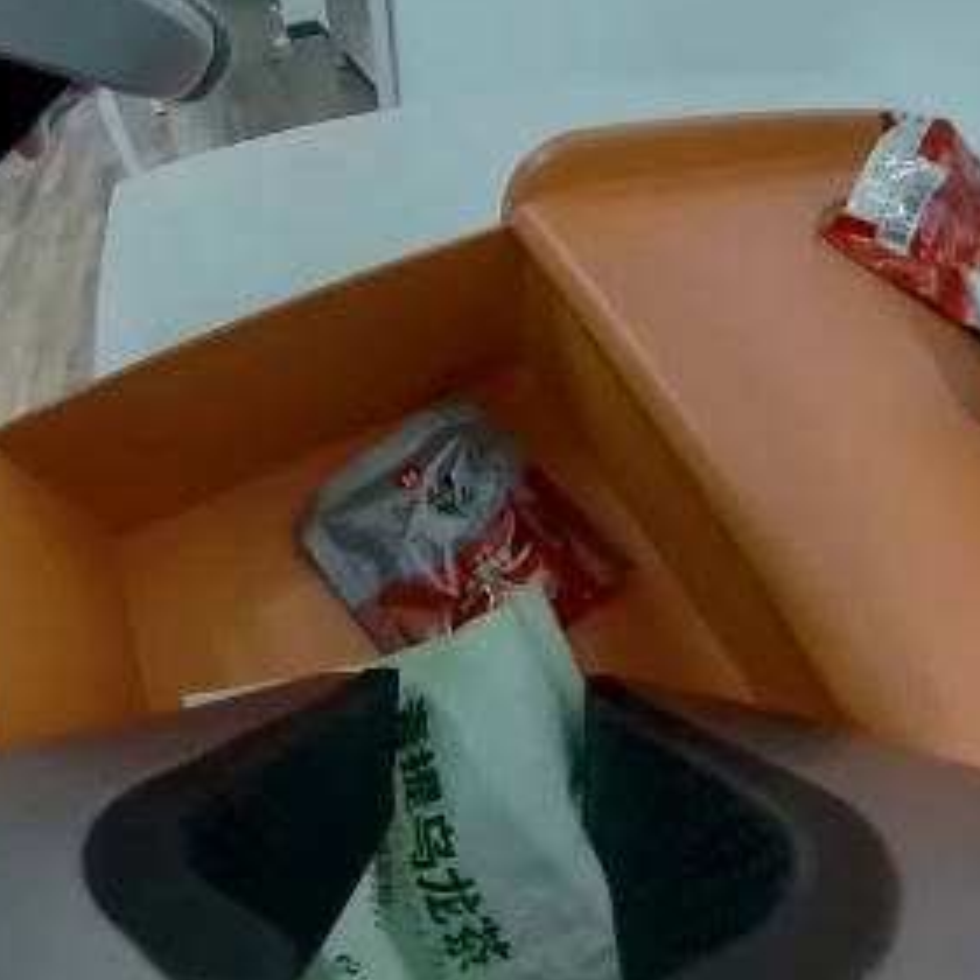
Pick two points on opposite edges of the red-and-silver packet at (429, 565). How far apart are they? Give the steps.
Real span ~ 5.9 cm
Edge pixels: (359, 621), (544, 476)
Span in pixels = sqrt((544 - 359)**2 + (621 - 476)**2) = 235 px
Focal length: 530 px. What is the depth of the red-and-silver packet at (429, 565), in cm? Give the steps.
Depth = focal length * real span / span in pixels = 530 * 5.9 / 235 = 13.3 cm
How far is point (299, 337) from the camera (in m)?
0.113
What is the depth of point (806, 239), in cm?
11.2
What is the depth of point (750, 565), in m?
0.075
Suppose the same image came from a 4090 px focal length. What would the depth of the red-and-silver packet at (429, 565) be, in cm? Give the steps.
Depth = focal length * real span / span in pixels = 4090 * 5.9 / 235 = 102.7 cm
